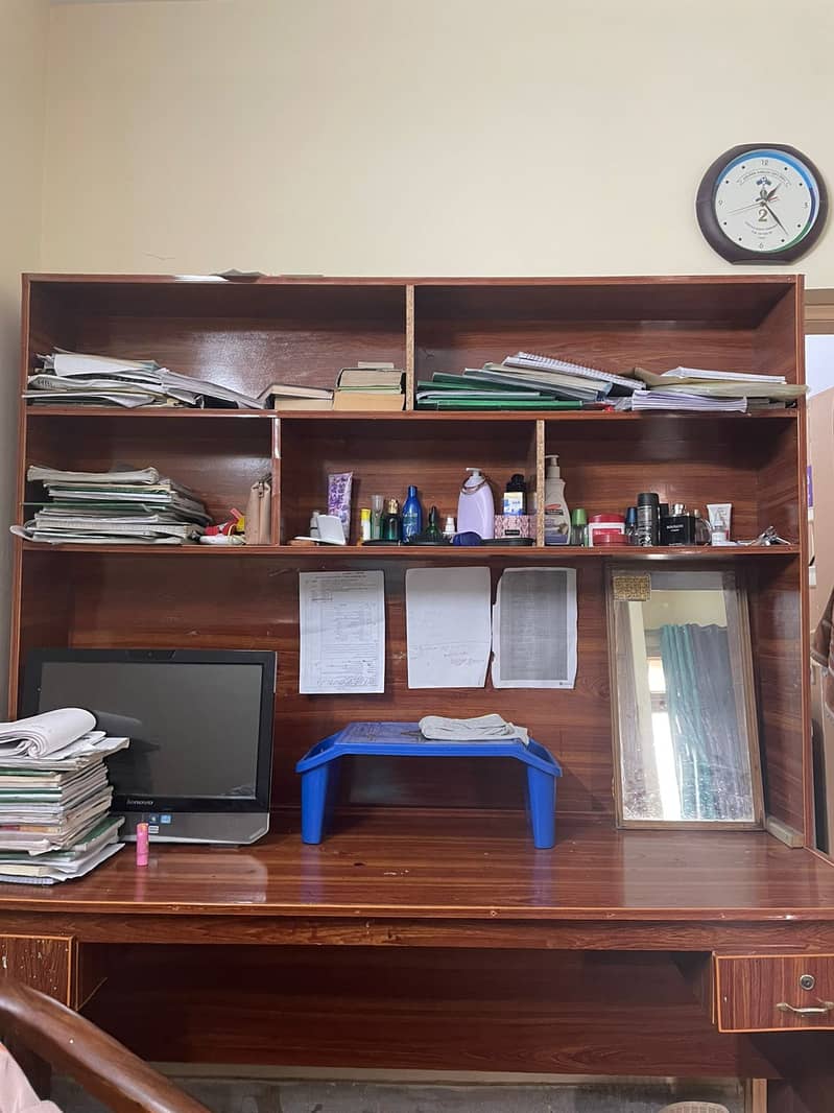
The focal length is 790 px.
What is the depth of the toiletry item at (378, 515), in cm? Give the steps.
Edges: (378, 494), (376, 541)
Real span ≈ 11.0 cm
Apparent span = √((378 − 376)² + (541 − 494)²) = 47 px
Depth = focal length × real span / apparent span = 790 × 11.0 / 47 = 184.9 cm
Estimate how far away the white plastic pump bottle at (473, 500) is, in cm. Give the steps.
Edges: (478, 469), (475, 534)
Real span ≈ 15.2 cm
Apparent span = √((478 − 475)² + (534 − 469)²) = 65 px
Depth = focal length × real span / apparent span = 790 × 15.2 / 65 = 184.7 cm
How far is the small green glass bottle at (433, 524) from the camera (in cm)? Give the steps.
Edges: (433, 506), (433, 543)
Real span ≈ 8.8 cm
Apparent span = 543 − 506 = 37 px
Depth = focal length × real span / apparent span = 790 × 8.8 / 37 = 187.9 cm
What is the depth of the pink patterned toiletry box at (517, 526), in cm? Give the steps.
Edges: (494, 527), (534, 527)
Real span ≈ 9.0 cm
Apparent span = 534 − 494 = 40 px
Depth = focal length × real span / apparent span = 790 × 9.0 / 40 = 177.8 cm
